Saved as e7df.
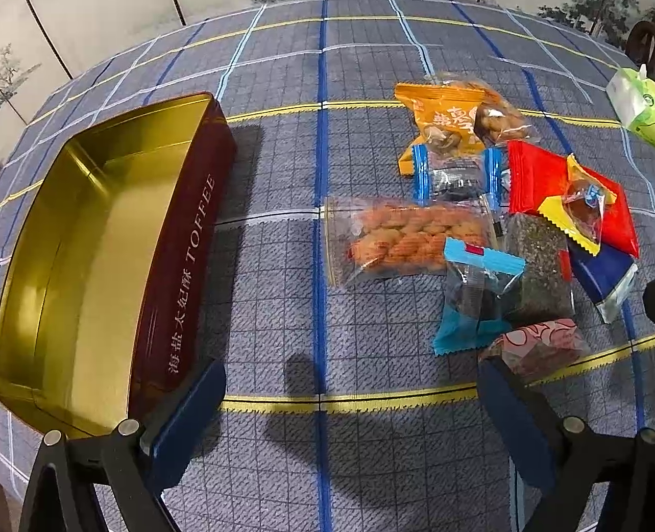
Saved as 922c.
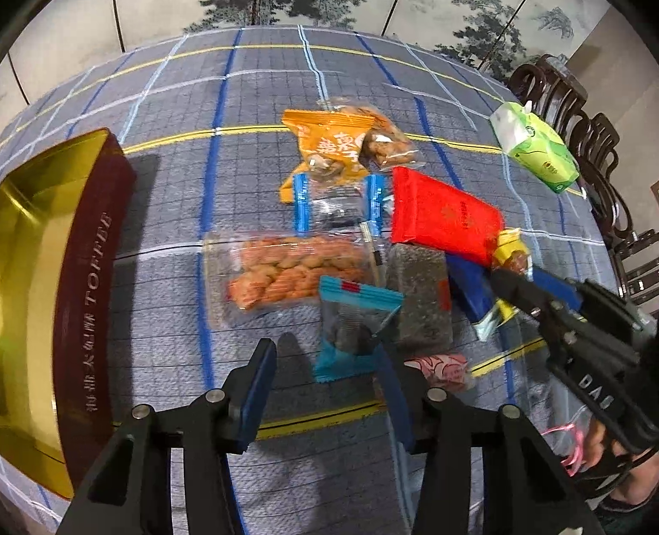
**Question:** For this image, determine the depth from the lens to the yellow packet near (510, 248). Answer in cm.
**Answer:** I'd estimate 13.6 centimetres.

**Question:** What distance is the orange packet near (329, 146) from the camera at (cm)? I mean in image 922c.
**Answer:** Roughly 16.3 centimetres.

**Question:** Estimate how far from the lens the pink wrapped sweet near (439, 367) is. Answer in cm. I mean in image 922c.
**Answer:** That's 11.9 centimetres.

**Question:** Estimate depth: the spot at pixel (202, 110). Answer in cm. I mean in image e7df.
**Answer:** I'd say 19.9 centimetres.

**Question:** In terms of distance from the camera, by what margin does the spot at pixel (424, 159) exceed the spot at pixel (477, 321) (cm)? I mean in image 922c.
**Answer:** Around 4.8 centimetres, I think.

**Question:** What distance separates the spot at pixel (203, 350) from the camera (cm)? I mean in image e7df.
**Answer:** Estimated at 16.3 centimetres.

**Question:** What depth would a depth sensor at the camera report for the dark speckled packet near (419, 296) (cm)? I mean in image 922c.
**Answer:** That's 13.7 centimetres.

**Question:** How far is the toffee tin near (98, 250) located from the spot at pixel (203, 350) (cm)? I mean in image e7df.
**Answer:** My estimate is 13.4 centimetres.

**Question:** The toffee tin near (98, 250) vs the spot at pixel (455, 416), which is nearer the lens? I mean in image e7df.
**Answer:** Looks like the spot at pixel (455, 416).

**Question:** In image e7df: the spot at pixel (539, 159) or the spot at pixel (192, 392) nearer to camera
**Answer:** The spot at pixel (192, 392).

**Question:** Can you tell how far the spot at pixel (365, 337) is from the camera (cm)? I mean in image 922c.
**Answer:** Roughly 12.4 centimetres from the viewpoint.

